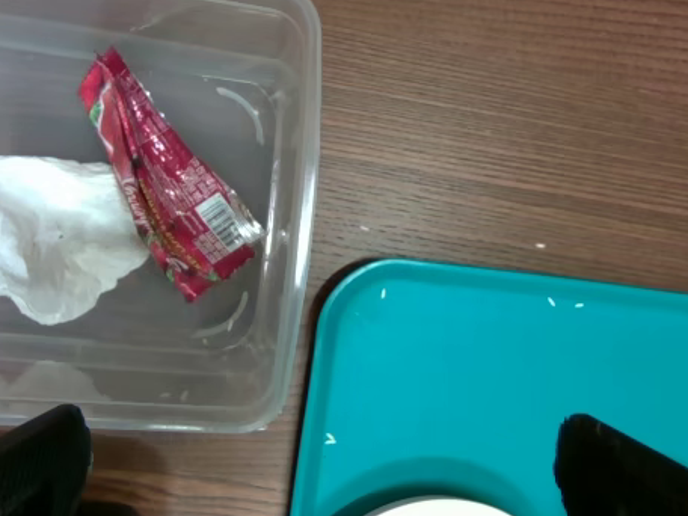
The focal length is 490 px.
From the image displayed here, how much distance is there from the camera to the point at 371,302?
1.018ft

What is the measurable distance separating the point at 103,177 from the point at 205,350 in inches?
4.58

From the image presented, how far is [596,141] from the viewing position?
1.096ft

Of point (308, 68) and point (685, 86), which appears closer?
point (308, 68)

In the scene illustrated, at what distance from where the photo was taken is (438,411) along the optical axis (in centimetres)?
32.2

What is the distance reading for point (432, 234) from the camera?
318mm

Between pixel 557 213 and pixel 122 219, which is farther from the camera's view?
pixel 557 213

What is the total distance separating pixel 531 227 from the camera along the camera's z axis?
32.9 centimetres

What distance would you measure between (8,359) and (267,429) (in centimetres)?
15.9

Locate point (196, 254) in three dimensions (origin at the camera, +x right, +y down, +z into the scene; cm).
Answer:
(-8.3, -0.2, 27.4)

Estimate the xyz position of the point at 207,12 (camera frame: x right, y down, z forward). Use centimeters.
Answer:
(-6.1, -10.9, 21.5)

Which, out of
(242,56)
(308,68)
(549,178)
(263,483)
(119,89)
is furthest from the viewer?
(549,178)

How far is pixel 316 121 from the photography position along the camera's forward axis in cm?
19.7

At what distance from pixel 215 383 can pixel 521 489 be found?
0.217 metres

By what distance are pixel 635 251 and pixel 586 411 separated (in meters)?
0.115

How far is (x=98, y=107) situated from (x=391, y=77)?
0.173 m

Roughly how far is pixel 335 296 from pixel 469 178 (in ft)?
0.384

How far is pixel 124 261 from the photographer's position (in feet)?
0.883

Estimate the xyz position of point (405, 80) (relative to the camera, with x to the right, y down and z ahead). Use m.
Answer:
(0.038, -0.112, 0.311)

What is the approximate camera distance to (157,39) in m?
0.275

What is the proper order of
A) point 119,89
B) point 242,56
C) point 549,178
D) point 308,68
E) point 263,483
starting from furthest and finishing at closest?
1. point 549,178
2. point 263,483
3. point 242,56
4. point 119,89
5. point 308,68

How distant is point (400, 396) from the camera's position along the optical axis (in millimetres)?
317

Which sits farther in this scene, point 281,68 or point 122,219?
point 281,68
